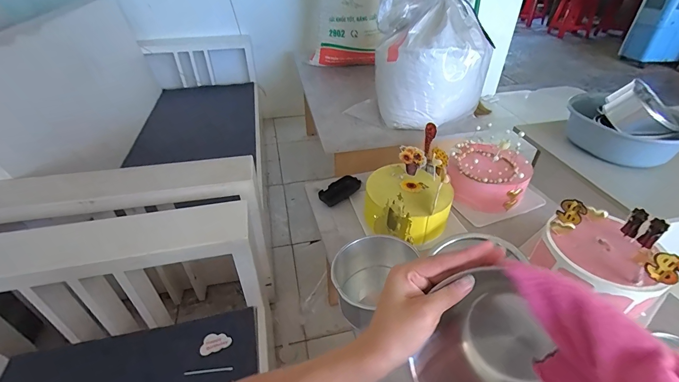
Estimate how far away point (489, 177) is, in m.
0.696
